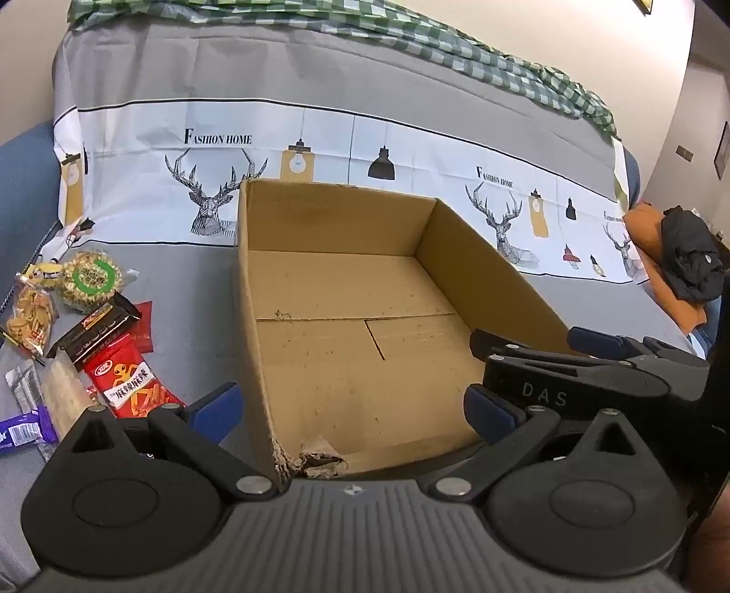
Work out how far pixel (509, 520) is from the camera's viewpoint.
4.6 cm
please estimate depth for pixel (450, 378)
34.7 cm
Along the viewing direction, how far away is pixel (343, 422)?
28.2 cm
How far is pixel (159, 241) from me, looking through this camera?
44.0 cm
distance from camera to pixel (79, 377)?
23.0 cm
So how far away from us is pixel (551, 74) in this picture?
70.6 cm
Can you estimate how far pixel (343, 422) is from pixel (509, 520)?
24.7 cm
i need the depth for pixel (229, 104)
49.5 cm
